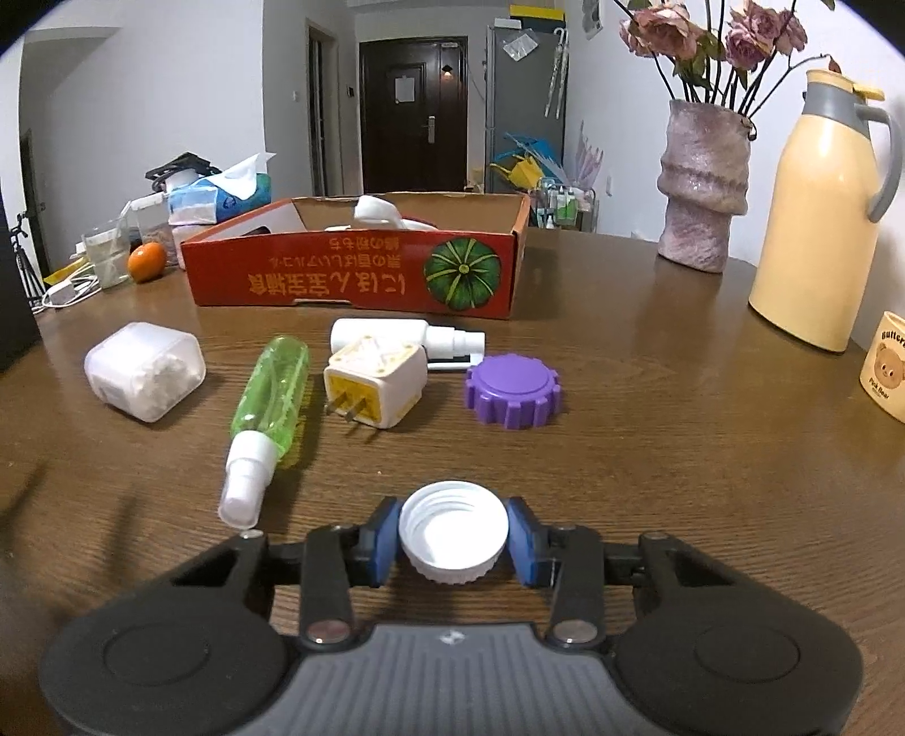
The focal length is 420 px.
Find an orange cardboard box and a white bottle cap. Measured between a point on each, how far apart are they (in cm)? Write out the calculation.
Orange cardboard box: at (362, 277), depth: about 32.3 cm
White bottle cap: at (452, 534), depth: about 13.3 cm
Gap in the image plane: about 16.4 cm
Depth gap = 32.3 - 13.3 = 19.0 cm
Straight-line distance = sqrt(gap in the image plane^2 + depth gap^2) = sqrt(16.4^2 + 19.0^2) = 25.1 cm
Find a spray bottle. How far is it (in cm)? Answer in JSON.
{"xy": [271, 391], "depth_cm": 20.0}
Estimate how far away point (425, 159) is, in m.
4.05
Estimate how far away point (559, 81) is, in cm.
219.9
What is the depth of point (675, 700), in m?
0.04
